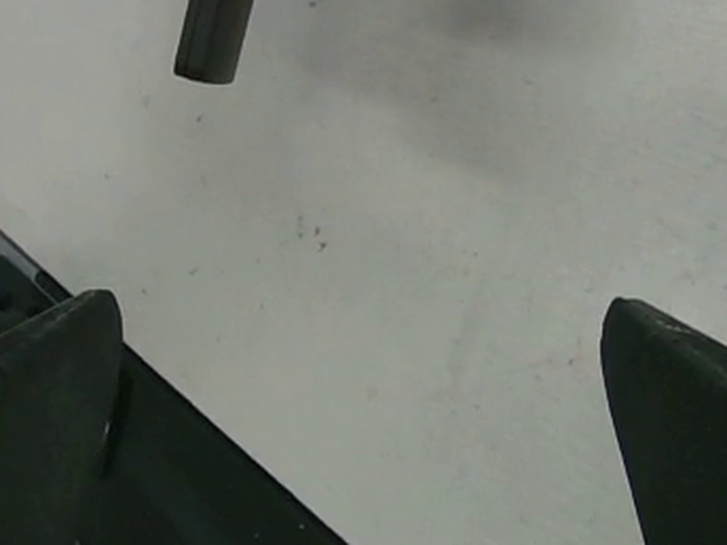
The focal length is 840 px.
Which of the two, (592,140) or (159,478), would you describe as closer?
(592,140)

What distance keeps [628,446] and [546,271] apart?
156 mm

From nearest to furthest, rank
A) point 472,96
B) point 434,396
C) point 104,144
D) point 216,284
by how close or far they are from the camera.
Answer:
point 472,96 < point 434,396 < point 216,284 < point 104,144

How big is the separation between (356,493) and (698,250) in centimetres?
18.1

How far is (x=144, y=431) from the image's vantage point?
1.555 feet

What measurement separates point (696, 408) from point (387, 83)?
24.9cm

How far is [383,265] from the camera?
343 mm

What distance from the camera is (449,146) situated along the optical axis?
0.316 meters

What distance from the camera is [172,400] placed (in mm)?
454

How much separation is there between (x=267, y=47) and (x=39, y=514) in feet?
1.008

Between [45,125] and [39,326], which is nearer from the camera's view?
[39,326]

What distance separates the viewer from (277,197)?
1.270 ft

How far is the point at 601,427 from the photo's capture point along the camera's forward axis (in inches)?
10.89

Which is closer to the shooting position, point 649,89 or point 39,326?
point 39,326

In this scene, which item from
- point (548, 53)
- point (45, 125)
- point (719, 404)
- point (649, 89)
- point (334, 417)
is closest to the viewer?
point (719, 404)

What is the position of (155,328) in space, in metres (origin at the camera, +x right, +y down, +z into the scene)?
(-0.115, 0.030, 0.465)

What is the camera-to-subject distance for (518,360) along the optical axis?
0.977ft

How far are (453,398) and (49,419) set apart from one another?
21.7cm

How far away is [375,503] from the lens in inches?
13.84

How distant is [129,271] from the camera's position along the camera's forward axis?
484 mm

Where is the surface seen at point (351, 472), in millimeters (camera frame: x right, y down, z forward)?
(-5, 84, 360)

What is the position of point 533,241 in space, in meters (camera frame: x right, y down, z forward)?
(0.060, -0.011, 0.292)
